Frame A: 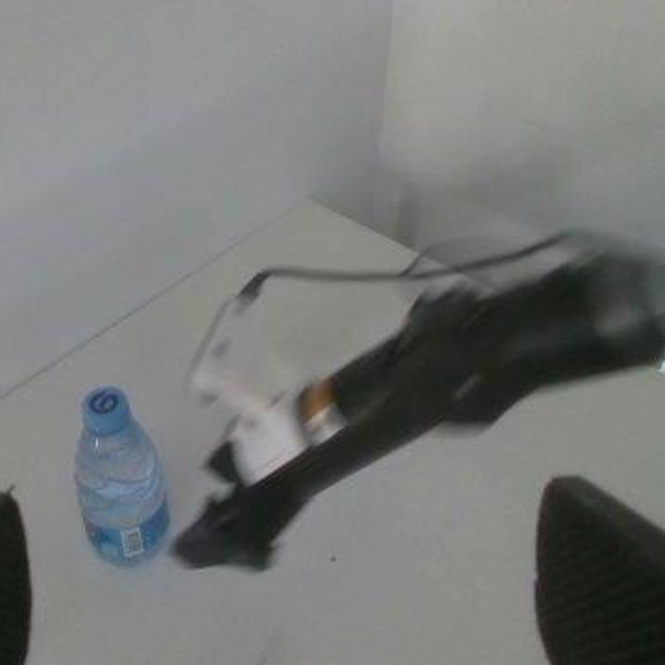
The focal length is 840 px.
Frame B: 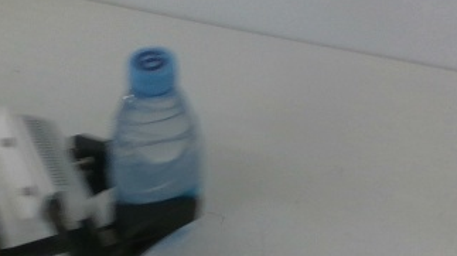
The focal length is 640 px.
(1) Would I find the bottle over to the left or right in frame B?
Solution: left
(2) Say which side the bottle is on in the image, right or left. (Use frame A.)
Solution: left
